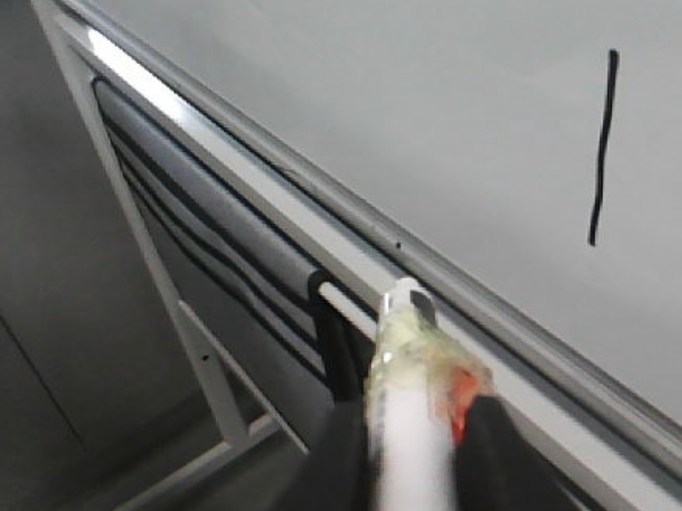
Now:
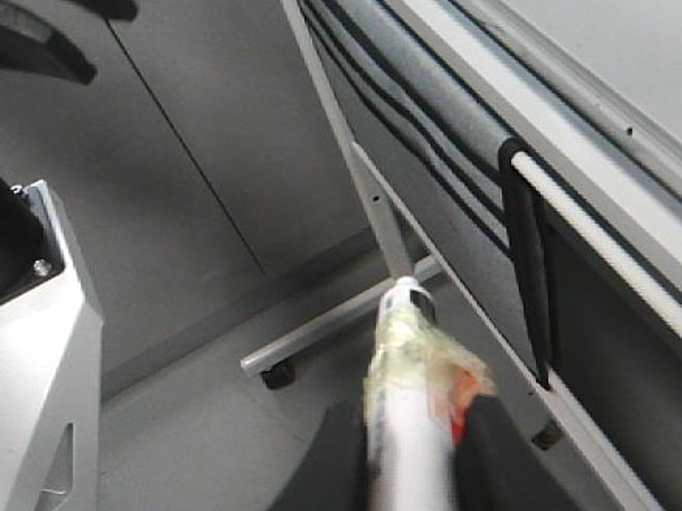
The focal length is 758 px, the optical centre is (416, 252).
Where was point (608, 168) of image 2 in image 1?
[391, 281]
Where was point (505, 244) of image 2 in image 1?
[322, 372]
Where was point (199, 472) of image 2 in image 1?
out of view
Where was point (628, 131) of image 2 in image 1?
[397, 245]
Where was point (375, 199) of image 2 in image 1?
[204, 358]
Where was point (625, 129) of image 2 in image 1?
[395, 244]
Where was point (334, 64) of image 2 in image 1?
[157, 222]
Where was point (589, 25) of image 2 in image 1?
[359, 162]
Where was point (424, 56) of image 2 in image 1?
[238, 205]
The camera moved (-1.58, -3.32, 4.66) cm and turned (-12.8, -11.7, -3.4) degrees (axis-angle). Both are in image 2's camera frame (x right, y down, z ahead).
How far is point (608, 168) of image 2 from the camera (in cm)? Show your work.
Match in image 1: (391, 281)
Lens distortion: small
With the camera's turn undone = (391, 281) rotated by (12.8, 11.7, 3.4) degrees = (552, 112)
Parallax in x = 552 - 608 = -56 px
Pixels from centre = 552 - 416 = 136 px
Depth = (focal length * move right - pixels from centre * move ahead) / parallax = (758 * (-1.58) - 136 * 4.66) / (-56) = (-1197.64 - 633.76) / (-56) = -1831.4 / (-56) = 32.7 cm
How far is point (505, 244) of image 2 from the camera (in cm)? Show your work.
Match in image 1: (322, 372)
Lens distortion: small
With the camera's turn undone = (322, 372) rotated by (12.8, 11.7, 3.4) degrees = (476, 200)
Parallax in y = 200 - 244 = -44 px
Pixels from centre = 200 - 252 = -52 px
Depth = (focal length * move down - pixels from centre * move ahead) / parallax = (758 * (-3.32) - (-52) * 4.66) / (-44) = (-2516.56 - (-242.32)) / (-44) = -2274.24 / (-44) = 51.7 cm
